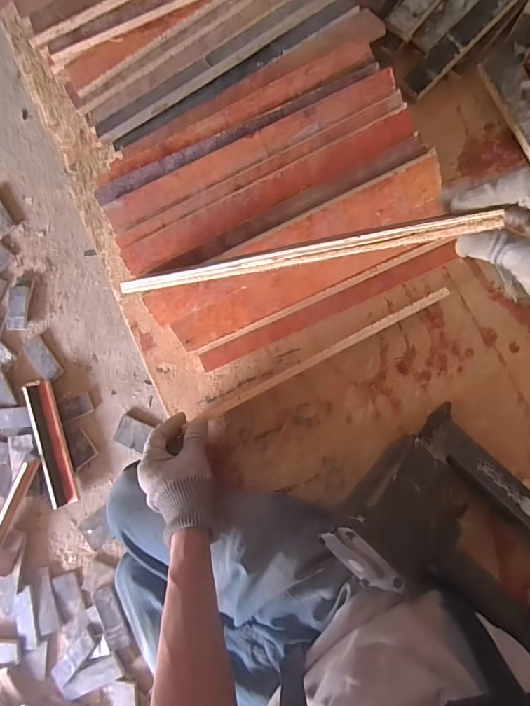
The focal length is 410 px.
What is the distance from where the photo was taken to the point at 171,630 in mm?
367

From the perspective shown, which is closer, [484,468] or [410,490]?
[410,490]

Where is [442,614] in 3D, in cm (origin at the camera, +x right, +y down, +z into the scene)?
(16.6, 24.5, 38.1)

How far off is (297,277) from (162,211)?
0.188m

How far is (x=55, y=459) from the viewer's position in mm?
1247

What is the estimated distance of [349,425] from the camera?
1.811 feet

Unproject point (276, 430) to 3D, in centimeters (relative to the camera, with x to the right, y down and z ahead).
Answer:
(1.6, 10.9, 57.3)

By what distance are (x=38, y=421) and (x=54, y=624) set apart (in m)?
0.627

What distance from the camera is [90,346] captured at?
4.281ft

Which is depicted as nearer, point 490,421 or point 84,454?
point 490,421

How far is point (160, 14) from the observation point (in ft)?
1.819

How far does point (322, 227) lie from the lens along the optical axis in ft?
1.561

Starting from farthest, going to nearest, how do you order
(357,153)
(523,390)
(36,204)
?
(36,204) → (523,390) → (357,153)

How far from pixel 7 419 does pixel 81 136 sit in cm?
102.1

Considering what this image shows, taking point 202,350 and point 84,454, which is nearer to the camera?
point 202,350

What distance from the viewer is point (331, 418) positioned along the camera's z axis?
55.7cm

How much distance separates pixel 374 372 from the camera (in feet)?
1.808

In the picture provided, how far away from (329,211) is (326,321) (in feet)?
0.491

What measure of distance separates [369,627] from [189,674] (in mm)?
169

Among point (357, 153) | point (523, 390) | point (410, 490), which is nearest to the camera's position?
point (410, 490)

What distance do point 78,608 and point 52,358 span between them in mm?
780

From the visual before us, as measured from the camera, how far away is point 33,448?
1.269m

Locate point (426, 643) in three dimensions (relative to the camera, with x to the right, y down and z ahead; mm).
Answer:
(142, 256, 359)
